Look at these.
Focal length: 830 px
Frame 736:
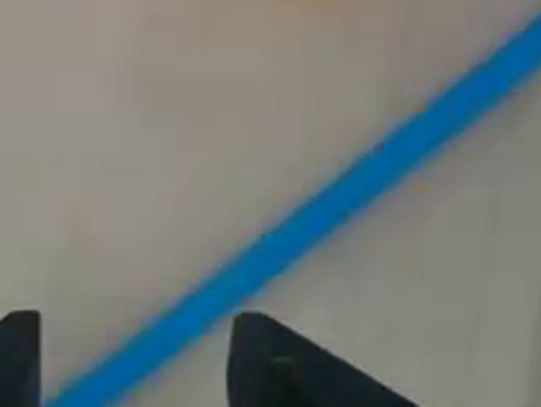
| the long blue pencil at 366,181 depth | 17.5 centimeters |
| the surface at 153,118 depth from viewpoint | 17.3 centimeters |
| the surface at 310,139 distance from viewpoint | 17.7 centimeters |
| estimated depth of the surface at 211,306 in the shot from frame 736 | 16.2 centimeters |
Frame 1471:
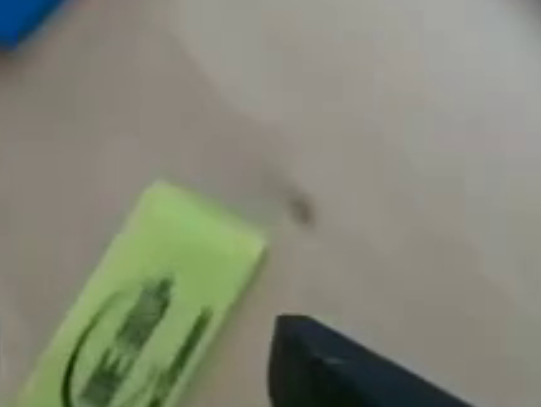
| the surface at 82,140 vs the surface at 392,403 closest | the surface at 392,403 |
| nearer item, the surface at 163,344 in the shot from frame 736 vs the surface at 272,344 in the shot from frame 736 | the surface at 272,344 in the shot from frame 736 |
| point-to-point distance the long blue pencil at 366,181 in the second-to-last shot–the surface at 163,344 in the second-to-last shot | 5.3 centimeters |
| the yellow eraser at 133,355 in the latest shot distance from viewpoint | 12.5 centimeters |
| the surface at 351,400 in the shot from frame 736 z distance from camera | 8.1 centimeters |
